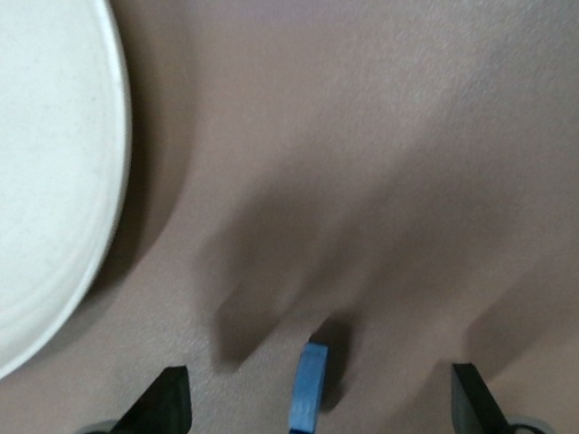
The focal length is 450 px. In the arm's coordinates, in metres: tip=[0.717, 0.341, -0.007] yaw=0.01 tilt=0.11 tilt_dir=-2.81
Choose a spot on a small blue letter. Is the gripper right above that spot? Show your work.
Small blue letter: pixel (308, 401)
Going straight down, the gripper lands at: (321, 371)
Gap right in the image ~ 0.000 m
Gap up in the image ~ 0.003 m
Image right, in the arm's axes = (cos(yaw), sin(yaw)) = (cos(0.01), sin(0.01)) = (1.000, 0.010)
Image up, in the arm's axes = (-sin(yaw), cos(yaw)) = (-0.010, 1.000)
Move = gap right * image right + gap up * image up = 0.000 * (1.000, 0.010) + 0.003 * (-0.010, 1.000) = (0.000, 0.003) m
New position = tip + move = (0.717, 0.341) + (0.000, 0.003) = (0.717, 0.344) m
Length of the move = sqrt(0.000**2 + 0.003**2) = 0.003 m
Lined up (within 0.02 m)? 0.003 < 0.02, so yes
